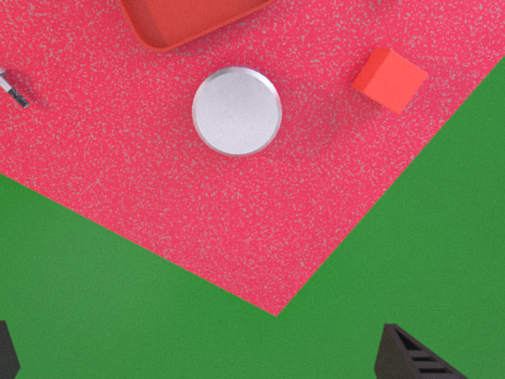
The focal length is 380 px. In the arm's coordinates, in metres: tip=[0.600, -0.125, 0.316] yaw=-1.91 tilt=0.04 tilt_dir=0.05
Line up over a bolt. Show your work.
Bolt: pixel (12, 90)
Going straight down, the gripper lands at: (234, 117)
Error right in the image ≈ -0.216 m
Error up in the image ≈ 0.015 m
Image right, in the arm's axes = (cos(yaw), sin(yaw)) = (cos(-1.91), sin(-1.91)) = (-0.333, -0.943)
Image up, in the arm's axes = (-sin(yaw), cos(yaw)) = (0.943, -0.333)
Move = error right * image right + error up * image up = -0.216 * (-0.333, -0.943) + 0.015 * (0.943, -0.333) = (0.086, 0.199) m
New position = tip + move = (0.600, -0.125) + (0.086, 0.199) = (0.686, 0.074) m
Distance to move = sqrt(0.086^2 + 0.199^2) = 0.217 m
Lined up already (within 0.02 m)? 0.217 >= 0.02, so no
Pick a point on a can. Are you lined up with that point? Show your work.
Can: pixel (237, 110)
Going straight down, the gripper lands at: (234, 117)
Error right in the image ≈ 0.003 m
Error up in the image ≈ 0.007 m
Image right, in the arm's axes = (cos(yaw), sin(yaw)) = (cos(-1.91), sin(-1.91)) = (-0.333, -0.943)
Image up, in the arm's axes = (-sin(yaw), cos(yaw)) = (0.943, -0.333)
Move = error right * image right + error up * image up = 0.003 * (-0.333, -0.943) + 0.007 * (0.943, -0.333) = (0.006, -0.005) m
New position = tip + move = (0.600, -0.125) + (0.006, -0.005) = (0.606, -0.130) m
Distance to move = sqrt(0.006^2 + (-0.005)^2) = 0.008 m
Lined up (within 0.02 m)? 0.008 < 0.02, so yes
